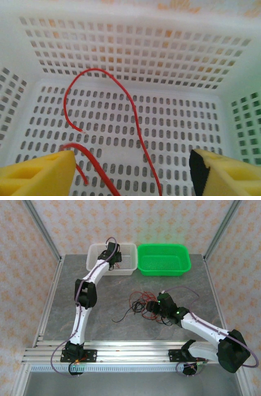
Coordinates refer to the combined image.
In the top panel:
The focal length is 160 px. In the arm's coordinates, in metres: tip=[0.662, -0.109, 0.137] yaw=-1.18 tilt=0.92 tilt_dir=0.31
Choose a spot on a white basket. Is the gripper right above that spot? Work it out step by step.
White basket: pixel (122, 44)
Going straight down, the gripper lands at: (123, 168)
Offset right in the picture ≈ -0.004 m
Offset up in the picture ≈ 0.129 m
Picture right, in the arm's axes = (cos(yaw), sin(yaw)) = (cos(-1.18), sin(-1.18)) = (0.381, -0.925)
Picture up, in the arm's axes = (-sin(yaw), cos(yaw)) = (0.925, 0.381)
Move = offset right * picture right + offset up * picture up = -0.004 * (0.381, -0.925) + 0.129 * (0.925, 0.381) = (0.118, 0.053) m
Goal = tip + move = (0.662, -0.109) + (0.118, 0.053) = (0.780, -0.056) m
Length of the move = sqrt(0.118^2 + 0.053^2) = 0.129 m
Lined up (within 0.02 m)? 0.129 >= 0.02, so no
